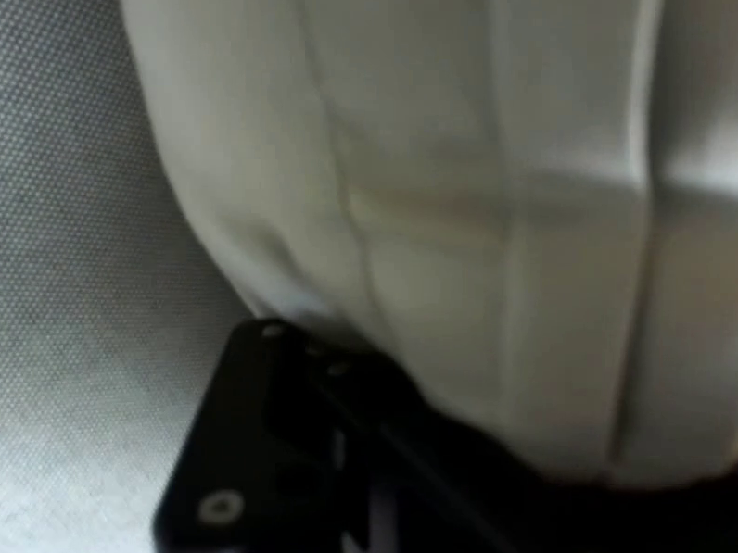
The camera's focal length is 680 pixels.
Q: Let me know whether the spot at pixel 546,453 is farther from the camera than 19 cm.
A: no
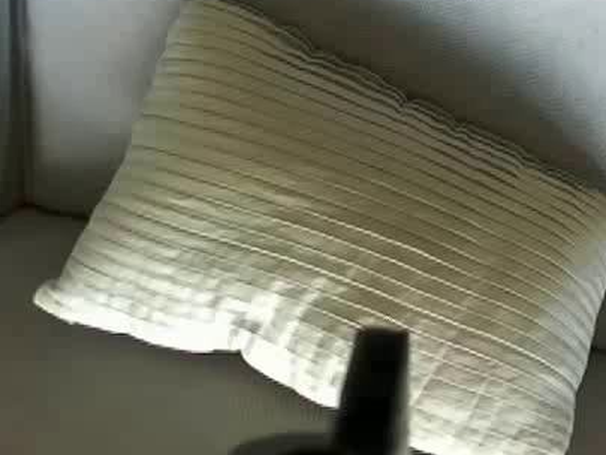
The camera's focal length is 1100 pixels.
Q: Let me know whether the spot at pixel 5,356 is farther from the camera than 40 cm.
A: yes
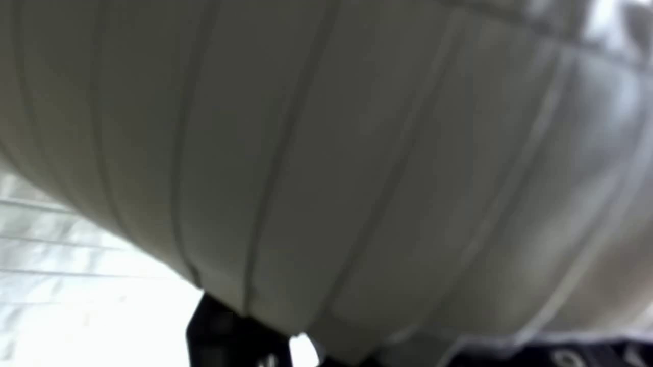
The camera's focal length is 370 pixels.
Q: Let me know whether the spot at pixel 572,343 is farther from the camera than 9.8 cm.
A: no
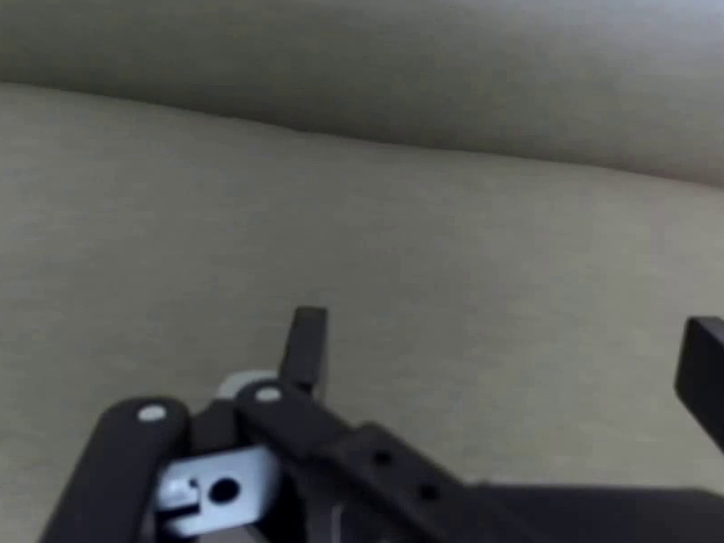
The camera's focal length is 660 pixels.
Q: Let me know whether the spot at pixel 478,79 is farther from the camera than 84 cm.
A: no
